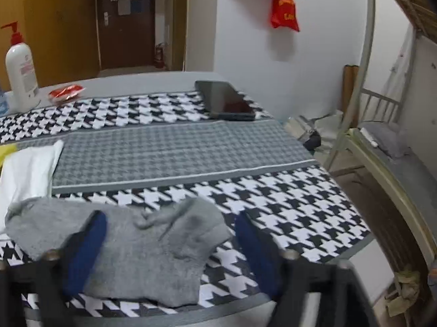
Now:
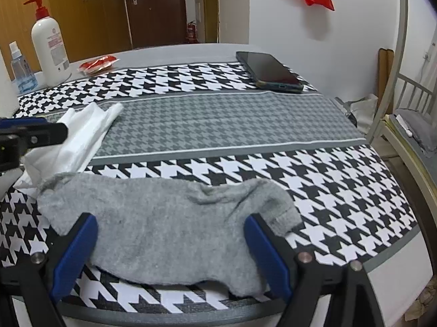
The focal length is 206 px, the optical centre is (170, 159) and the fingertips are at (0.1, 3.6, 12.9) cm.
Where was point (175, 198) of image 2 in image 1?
[123, 223]
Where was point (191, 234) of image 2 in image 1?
[131, 255]
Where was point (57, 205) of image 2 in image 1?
[22, 229]
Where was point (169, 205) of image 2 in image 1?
[117, 230]
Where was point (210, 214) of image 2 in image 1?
[147, 236]
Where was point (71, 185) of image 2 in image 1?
[34, 209]
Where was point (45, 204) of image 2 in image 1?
[12, 228]
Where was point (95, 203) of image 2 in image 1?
[54, 223]
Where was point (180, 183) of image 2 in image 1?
[127, 209]
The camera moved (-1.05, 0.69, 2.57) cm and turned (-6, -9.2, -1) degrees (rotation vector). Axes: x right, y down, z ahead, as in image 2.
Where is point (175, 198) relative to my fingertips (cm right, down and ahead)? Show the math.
Match in image 1: (123, 223)
Lens distortion: too large to triangulate
Depth ≈ 12.9 cm
Right of the camera = (x − centre x) × depth / focal length = (175 − 170) × 12.9 / 206 = 0.3 cm
Down from the camera = (y − centre y) × depth / focal length = (198 − 159) × 12.9 / 206 = 2.4 cm
Offset = (right, down, depth) − fingertips = (0.3, 2.4, 12.9) − (0.1, 3.6, 12.9) = (0.2, -1.2, 0.0) cm
Between the fingers? maybe
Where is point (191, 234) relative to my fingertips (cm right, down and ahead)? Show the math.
Match in image 1: (131, 255)
Lens distortion: too large to triangulate
Depth ≈ 11.1 cm
Right of the camera ≈ 1.2 cm
Down from the camera ≈ 4.3 cm
Offset = (right, down, depth) − fingertips = (1.2, 4.3, 11.1) − (0.1, 3.6, 12.9) = (1.1, 0.7, -1.8) cm
Between the fingers? yes
